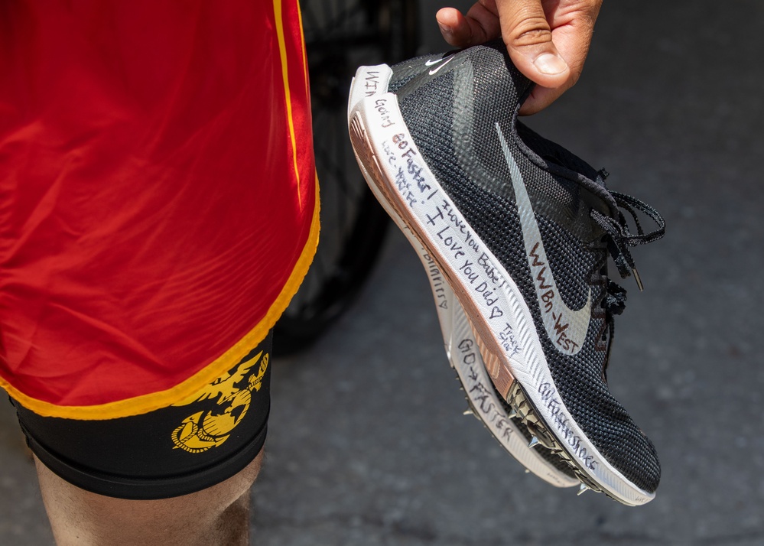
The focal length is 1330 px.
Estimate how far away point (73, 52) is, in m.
0.594
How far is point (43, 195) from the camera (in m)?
0.616
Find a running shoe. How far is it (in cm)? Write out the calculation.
Location: (517, 251)
Edges: (425, 71), (643, 503)
Apparent span = sqrt((643 - 425)^2 + (503 - 71)^2) = 484 px
Actual span: about 28.3 cm
Depth = focal length * actual span / apparent span = 1330 * 28.3 / 484 = 77.8 cm
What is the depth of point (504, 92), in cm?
75.4
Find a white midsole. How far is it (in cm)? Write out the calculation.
Location: (476, 280)
Edges: (359, 102), (625, 503)
Apparent span = sqrt((625 - 359)^2 + (503 - 102)^2) = 481 px
Actual span: about 27.7 cm
Depth = focal length * actual span / apparent span = 1330 * 27.7 / 481 = 76.6 cm
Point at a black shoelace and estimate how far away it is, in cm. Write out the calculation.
Location: (621, 248)
Edges: (606, 171), (606, 381)
Apparent span = 381 - 171 = 210 px
Actual span: about 12.7 cm
Depth = focal length * actual span / apparent span = 1330 * 12.7 / 210 = 80.4 cm
